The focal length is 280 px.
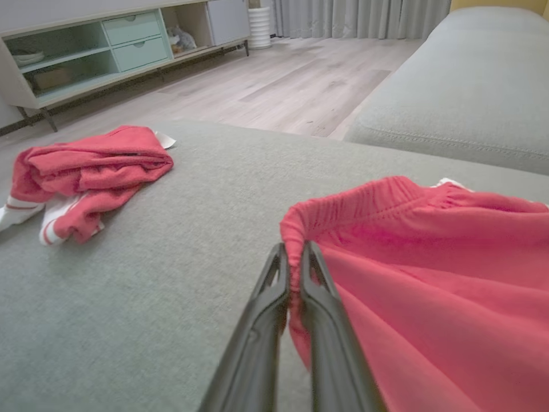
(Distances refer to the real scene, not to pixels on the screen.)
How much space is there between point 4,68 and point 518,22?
255.7cm

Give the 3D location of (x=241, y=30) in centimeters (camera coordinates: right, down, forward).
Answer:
(-29.6, -160.0, 272.4)

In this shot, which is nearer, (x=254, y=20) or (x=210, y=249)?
(x=210, y=249)

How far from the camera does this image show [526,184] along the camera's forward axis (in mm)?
263

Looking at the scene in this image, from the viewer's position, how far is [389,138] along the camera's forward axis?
19.78 inches

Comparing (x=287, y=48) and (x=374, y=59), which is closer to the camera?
(x=374, y=59)

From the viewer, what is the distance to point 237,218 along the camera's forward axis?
26.0cm

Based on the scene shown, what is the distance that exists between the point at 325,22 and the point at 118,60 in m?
2.436

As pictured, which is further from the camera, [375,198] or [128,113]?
[128,113]

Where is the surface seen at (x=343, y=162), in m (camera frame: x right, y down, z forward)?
(0.080, -0.050, 0.329)

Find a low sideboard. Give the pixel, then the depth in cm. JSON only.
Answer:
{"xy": [97, 51], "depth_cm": 182.5}

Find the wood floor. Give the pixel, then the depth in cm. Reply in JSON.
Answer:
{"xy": [281, 80], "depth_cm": 209.4}

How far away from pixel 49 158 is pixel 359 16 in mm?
3671

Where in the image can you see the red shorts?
(470, 275)

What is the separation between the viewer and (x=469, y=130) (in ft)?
1.475

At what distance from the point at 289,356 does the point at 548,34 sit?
1573 millimetres

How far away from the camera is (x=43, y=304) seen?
8.65 inches

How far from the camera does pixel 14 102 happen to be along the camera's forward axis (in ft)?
5.523

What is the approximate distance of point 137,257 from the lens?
0.240 metres

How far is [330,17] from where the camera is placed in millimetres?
3291
